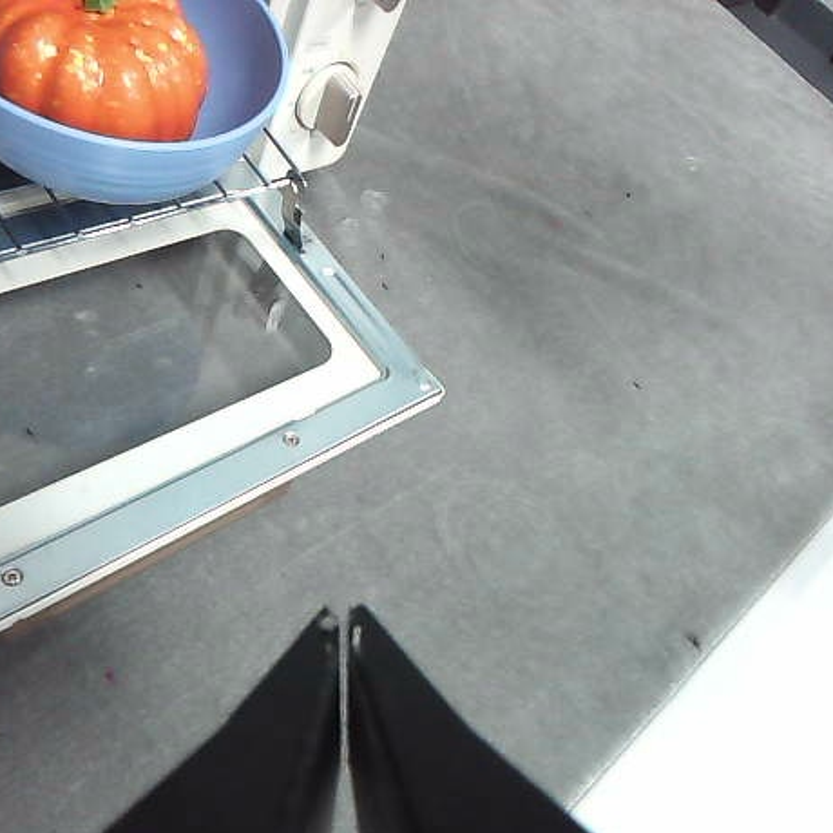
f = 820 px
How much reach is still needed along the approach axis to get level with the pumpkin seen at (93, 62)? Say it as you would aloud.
twenty-two centimetres

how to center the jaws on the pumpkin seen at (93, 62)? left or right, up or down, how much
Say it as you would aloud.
nine centimetres left, nine centimetres up

